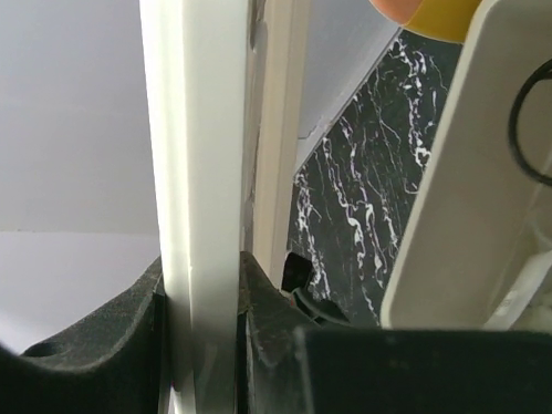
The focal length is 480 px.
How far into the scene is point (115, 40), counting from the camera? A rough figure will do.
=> 619 mm
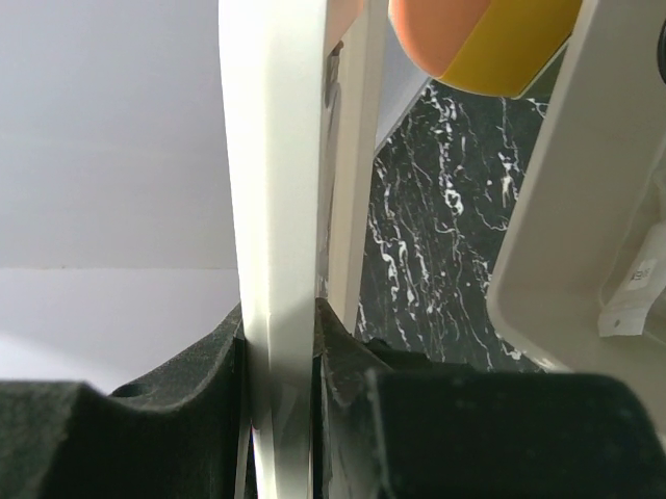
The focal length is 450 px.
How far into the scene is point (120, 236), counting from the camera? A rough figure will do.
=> 889 mm
